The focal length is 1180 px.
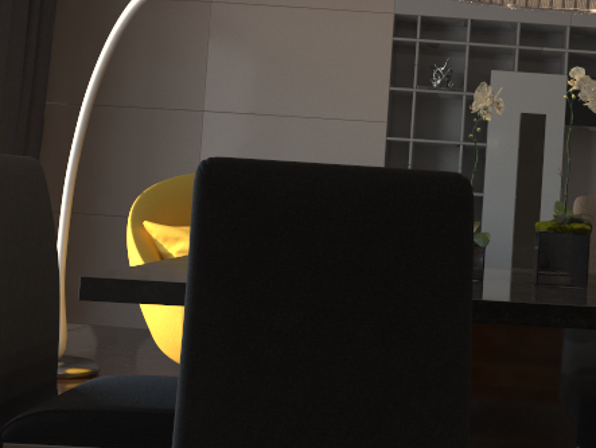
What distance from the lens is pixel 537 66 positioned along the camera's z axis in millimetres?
7758

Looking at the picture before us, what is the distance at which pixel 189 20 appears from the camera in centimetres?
771

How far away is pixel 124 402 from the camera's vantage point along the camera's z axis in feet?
8.04

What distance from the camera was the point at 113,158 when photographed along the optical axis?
786cm

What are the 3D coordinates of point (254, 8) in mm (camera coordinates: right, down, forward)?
(-268, -1368, 7632)

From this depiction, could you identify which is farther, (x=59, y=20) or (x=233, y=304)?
(x=59, y=20)

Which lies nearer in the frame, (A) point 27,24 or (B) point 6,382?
(B) point 6,382

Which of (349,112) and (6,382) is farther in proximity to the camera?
(349,112)

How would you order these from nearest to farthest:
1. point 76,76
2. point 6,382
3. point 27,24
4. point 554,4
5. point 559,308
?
point 559,308 → point 6,382 → point 554,4 → point 27,24 → point 76,76

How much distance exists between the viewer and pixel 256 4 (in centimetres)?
764

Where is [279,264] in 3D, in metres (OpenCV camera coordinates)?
(-0.02, 0.05, 1.62)

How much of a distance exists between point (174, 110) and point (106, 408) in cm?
545

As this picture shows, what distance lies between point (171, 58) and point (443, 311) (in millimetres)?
6328

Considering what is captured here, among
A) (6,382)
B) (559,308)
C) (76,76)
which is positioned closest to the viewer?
(559,308)

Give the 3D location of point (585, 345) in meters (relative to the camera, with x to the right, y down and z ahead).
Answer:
(0.60, 0.26, 2.43)

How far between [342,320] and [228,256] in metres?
0.17

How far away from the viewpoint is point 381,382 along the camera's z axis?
163 centimetres

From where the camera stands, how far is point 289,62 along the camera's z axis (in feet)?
25.0

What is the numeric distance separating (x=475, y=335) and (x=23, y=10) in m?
5.26

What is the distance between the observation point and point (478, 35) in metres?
7.81

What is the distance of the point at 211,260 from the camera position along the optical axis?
1633mm

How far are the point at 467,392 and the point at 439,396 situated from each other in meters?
0.04

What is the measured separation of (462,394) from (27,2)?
19.7 ft
